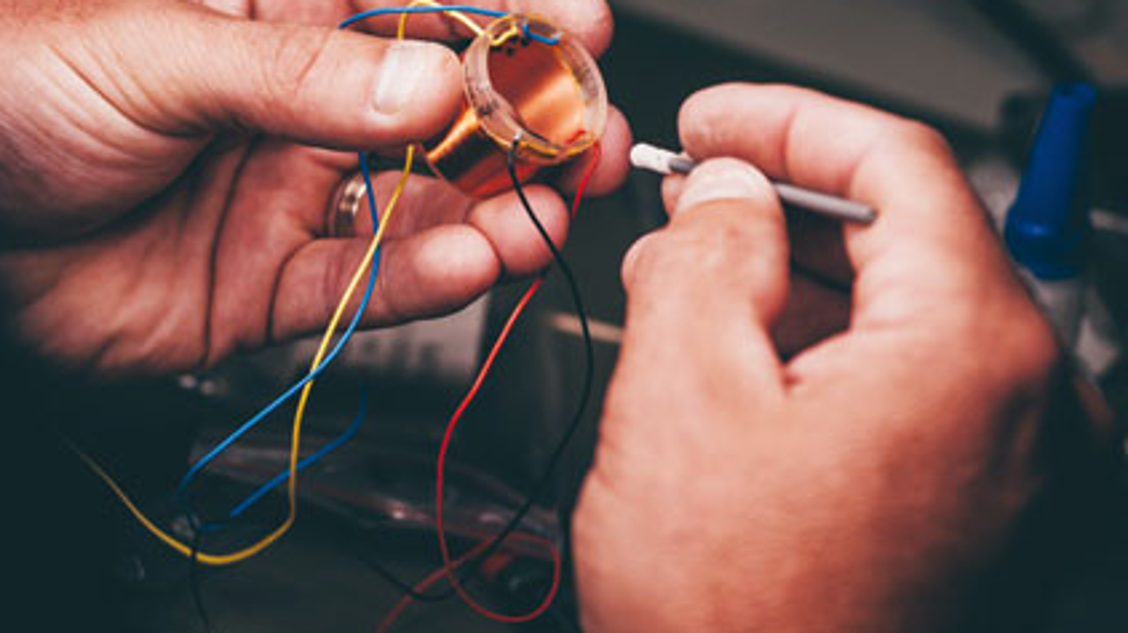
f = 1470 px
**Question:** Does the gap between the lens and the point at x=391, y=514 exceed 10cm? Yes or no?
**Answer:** yes

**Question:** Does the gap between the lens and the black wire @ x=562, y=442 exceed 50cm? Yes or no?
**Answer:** no

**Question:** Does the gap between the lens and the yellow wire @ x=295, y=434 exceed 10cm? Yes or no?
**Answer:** yes

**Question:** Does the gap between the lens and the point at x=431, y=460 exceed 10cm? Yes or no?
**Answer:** yes

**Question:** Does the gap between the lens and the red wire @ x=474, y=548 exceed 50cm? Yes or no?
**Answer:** no

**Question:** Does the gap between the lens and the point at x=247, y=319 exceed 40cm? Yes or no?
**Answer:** no

